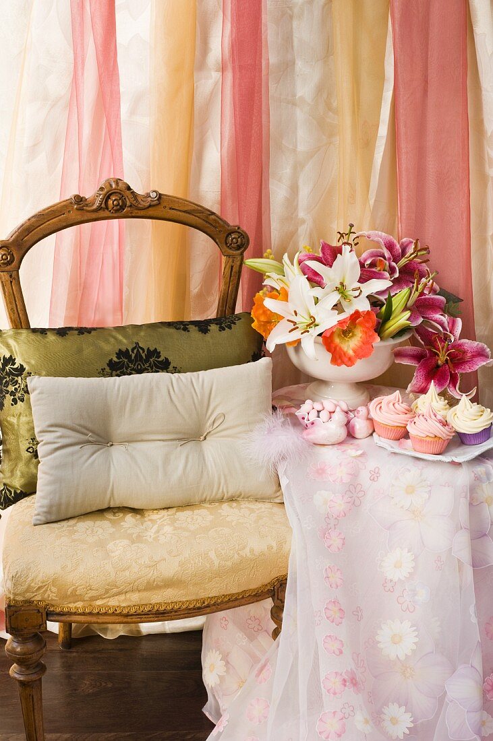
Q: Please tell me the depth of the cupcake at (390, 415) as seen from the camera. Answer in a sentence.
A: Relative to the camera, the cupcake at (390, 415) sits at a depth of 180 cm.
Q: Quick check: how far is the white velvet cushion at (150, 440) from the gold braid trim on seat at (146, 607)? Answer in a sentence.
A: The estimated distance from the gold braid trim on seat at (146, 607) to the white velvet cushion at (150, 440) is 30 cm.
Q: What's the range from the camera to the white velvet cushion at (150, 440)? Answer in a sentence.
A: The white velvet cushion at (150, 440) sits 180 cm from the camera.
Q: In this picture, how far from the camera is the gold braid trim on seat at (146, 607)? Answer in a sentence.
A: The camera depth at the gold braid trim on seat at (146, 607) is 166 cm.
Q: Find the distance between the ceramic bird figurine at (323, 422) and the spot at pixel (191, 109). Answer in a sentence.
A: The direct distance between the ceramic bird figurine at (323, 422) and the spot at pixel (191, 109) works out to 69 cm.
Q: Any idea how far the flower bouquet at (363, 315) is from the cupcake at (390, 415)? Answer in a sentence.
A: The distance from the flower bouquet at (363, 315) to the cupcake at (390, 415) is 19 cm.
